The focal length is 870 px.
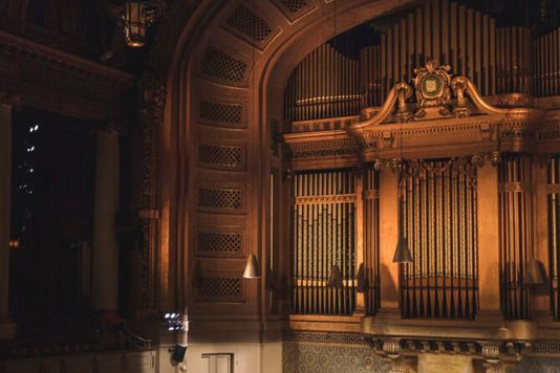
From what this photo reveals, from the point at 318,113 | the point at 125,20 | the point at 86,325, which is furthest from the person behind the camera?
the point at 318,113

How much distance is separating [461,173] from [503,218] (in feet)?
4.32

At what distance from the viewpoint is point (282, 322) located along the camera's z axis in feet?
68.1

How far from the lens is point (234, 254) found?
64.8 ft

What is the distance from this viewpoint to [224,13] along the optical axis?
19260mm

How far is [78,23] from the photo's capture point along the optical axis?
18781 millimetres

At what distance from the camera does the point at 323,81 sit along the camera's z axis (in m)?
21.6

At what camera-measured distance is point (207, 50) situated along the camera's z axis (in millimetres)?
19764

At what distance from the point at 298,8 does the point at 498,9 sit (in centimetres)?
437

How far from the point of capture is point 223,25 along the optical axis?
776 inches

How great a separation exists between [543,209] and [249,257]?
6.20 meters

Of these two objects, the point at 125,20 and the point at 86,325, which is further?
the point at 86,325

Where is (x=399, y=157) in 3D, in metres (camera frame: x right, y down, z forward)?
(2.63, -0.64, 19.98)

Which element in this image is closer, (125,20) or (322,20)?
(125,20)

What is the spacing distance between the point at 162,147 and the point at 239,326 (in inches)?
173

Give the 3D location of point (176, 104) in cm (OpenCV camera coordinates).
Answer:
(-229, -182, 1915)

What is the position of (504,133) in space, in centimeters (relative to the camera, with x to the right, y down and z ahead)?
(465, -110, 1888)

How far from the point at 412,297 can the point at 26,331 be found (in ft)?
27.7

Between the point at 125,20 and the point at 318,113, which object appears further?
the point at 318,113

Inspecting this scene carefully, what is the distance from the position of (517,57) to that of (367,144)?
367cm

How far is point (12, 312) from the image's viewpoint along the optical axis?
19.2 m

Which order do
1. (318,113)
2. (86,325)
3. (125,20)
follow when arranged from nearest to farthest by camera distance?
(125,20)
(86,325)
(318,113)

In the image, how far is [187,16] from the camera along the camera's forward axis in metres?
19.0
